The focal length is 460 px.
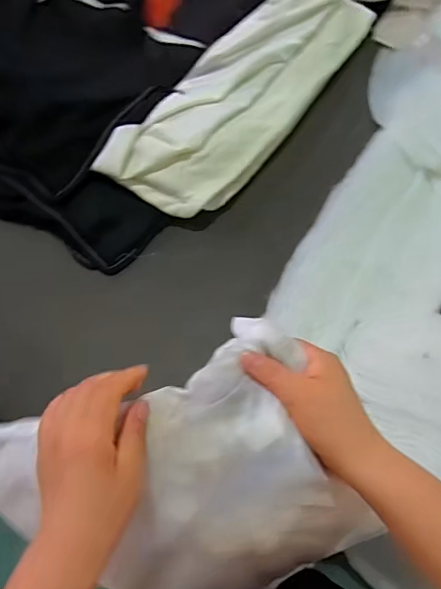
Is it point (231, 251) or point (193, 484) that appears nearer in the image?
point (193, 484)

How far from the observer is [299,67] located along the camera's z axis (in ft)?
3.374

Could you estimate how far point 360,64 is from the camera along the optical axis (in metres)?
1.134

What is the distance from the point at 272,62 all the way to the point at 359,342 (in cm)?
64.0

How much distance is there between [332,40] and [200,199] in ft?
1.785

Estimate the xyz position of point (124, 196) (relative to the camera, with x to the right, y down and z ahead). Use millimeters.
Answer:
(-179, -180, 866)

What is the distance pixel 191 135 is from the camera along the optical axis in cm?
84.1

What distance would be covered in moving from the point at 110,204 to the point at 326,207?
1.286ft

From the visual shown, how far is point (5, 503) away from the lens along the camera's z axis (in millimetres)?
402

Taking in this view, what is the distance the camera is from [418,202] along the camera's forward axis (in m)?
0.860

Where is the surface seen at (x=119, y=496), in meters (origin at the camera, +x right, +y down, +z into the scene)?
(-0.072, 0.144, 0.312)

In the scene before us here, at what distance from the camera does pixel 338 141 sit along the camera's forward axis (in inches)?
39.41

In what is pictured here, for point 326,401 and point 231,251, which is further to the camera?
point 231,251

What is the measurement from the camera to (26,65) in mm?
922

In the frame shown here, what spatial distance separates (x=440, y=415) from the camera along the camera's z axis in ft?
2.146

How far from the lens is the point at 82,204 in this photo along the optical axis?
83.1 centimetres

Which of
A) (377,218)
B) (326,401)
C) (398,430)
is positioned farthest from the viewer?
(377,218)

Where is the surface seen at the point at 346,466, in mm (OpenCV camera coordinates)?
(96, 132, 342)

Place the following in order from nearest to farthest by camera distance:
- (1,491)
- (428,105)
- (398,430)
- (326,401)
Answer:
(326,401) < (1,491) < (398,430) < (428,105)

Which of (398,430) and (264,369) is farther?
(398,430)

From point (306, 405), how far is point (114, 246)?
0.569 m

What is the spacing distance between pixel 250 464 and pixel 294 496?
1.85 inches

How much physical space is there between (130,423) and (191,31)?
0.960 meters
